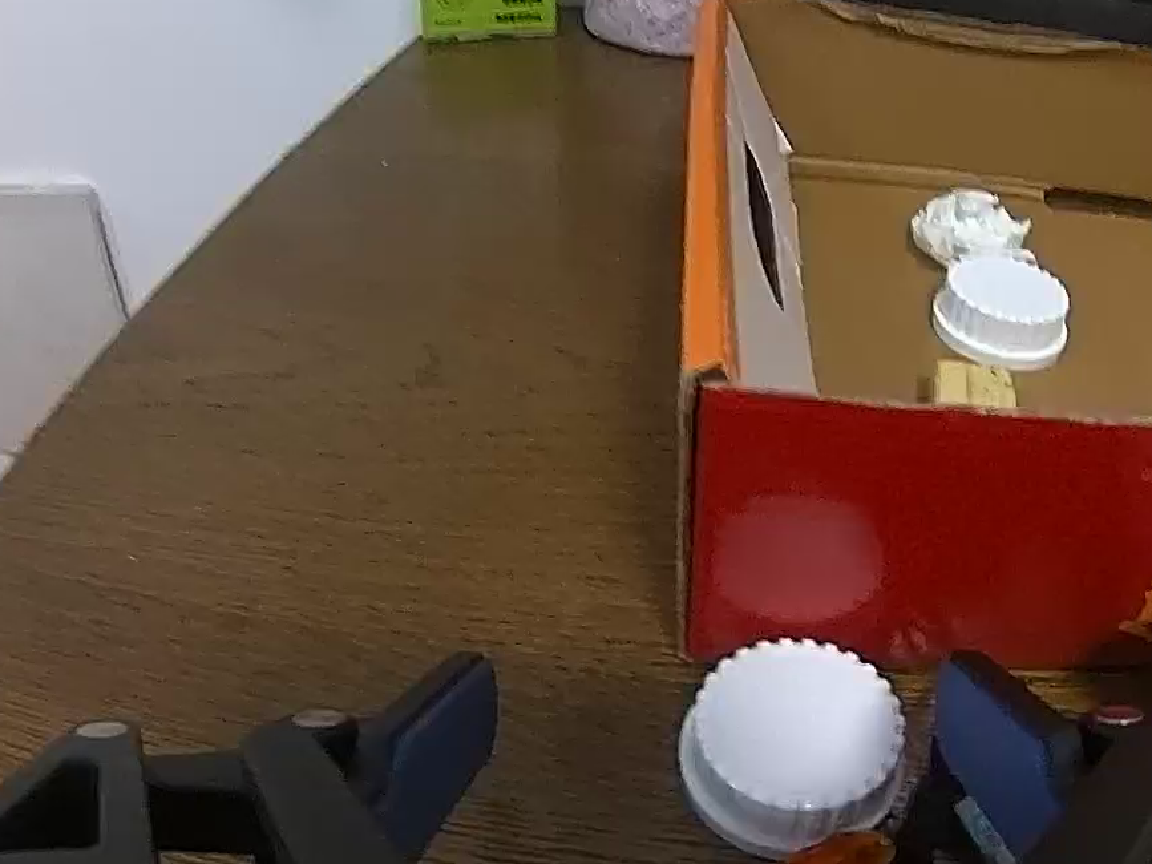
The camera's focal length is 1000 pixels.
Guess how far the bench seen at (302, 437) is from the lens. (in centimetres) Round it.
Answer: 24 centimeters
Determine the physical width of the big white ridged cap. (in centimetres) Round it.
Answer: 4 centimeters
